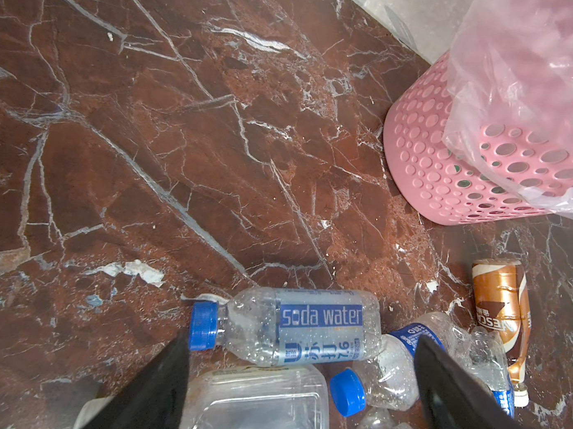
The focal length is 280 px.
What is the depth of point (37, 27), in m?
0.244
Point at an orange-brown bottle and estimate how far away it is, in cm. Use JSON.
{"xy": [498, 276], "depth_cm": 35.5}
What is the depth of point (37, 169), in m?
0.218
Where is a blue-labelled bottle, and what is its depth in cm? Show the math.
Location: (278, 326)
Edges: (190, 327), (380, 327)
Span in the image = 380 - 190 = 190 px
True span ≈ 15.7 cm
Distance from the camera = focal length * true span / span in the image = 280 * 15.7 / 190 = 23.1 cm
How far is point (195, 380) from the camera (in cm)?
22.2
